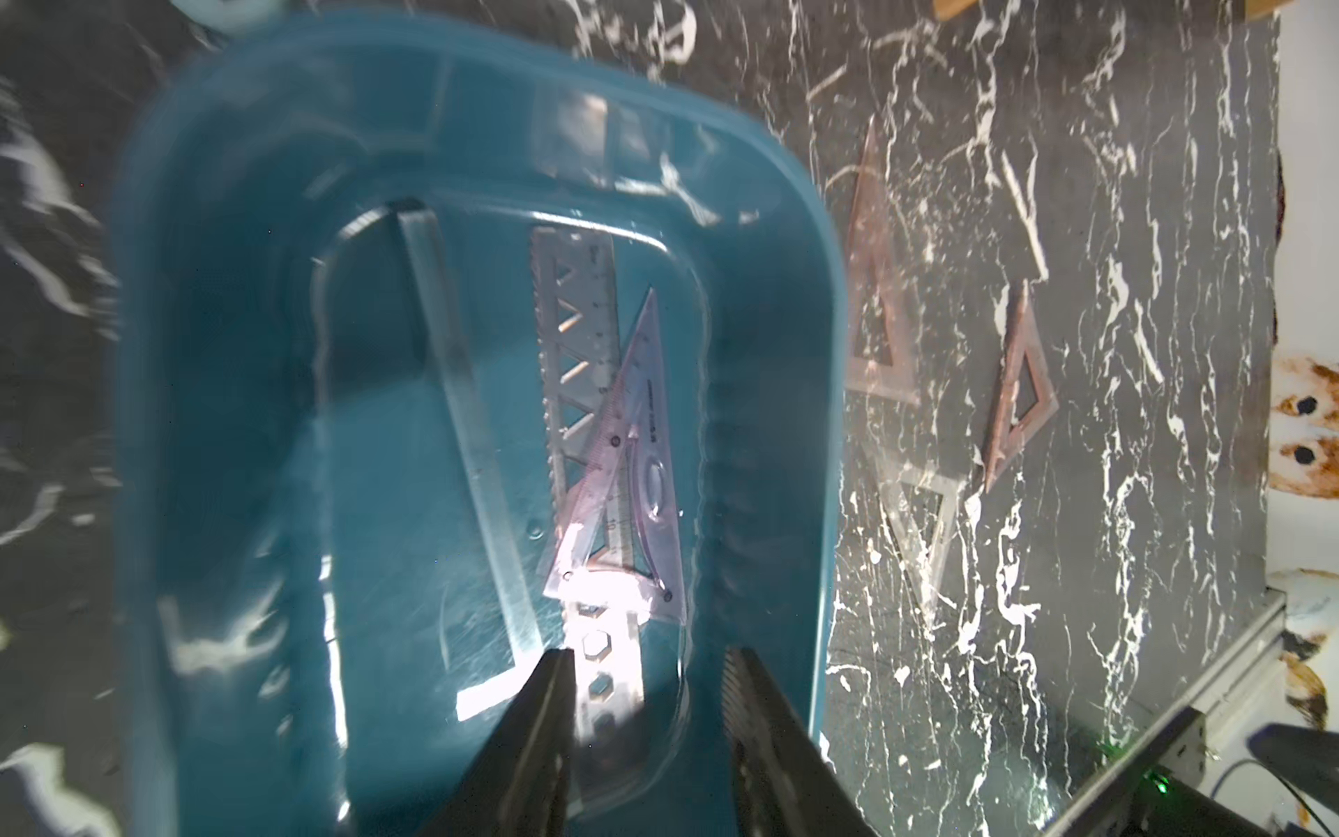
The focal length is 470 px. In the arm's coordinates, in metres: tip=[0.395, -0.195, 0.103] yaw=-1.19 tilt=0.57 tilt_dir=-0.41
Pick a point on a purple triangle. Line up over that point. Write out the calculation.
Purple triangle: at (648, 434)
Going straight down, the gripper lands at: (554, 533)
Error right in the image ≈ 0.039 m
Error up in the image ≈ 0.033 m
Image right, in the arm's axes = (cos(yaw), sin(yaw)) = (cos(-1.19), sin(-1.19)) = (0.372, -0.928)
Image up, in the arm's axes = (-sin(yaw), cos(yaw)) = (0.928, 0.372)
Move = error right · image right + error up · image up = 0.039 · (0.372, -0.928) + 0.033 · (0.928, 0.372) = (0.045, -0.024) m
New position = tip + move = (0.395, -0.195) + (0.045, -0.024) = (0.440, -0.219) m
Distance to move = √(0.045² + (-0.024)²) = 0.051 m
Lined up before moving (within 0.02 m)? 0.051 ≥ 0.02, so no
